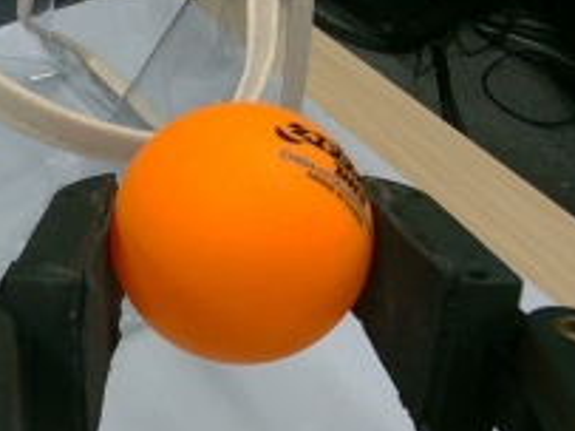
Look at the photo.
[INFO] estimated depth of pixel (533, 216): 44.6cm
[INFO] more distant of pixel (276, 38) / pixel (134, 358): Pixel (134, 358)
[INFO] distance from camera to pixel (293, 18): 24.9cm
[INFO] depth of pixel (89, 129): 13.0cm
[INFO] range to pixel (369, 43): 163.1cm
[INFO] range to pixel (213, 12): 21.7cm
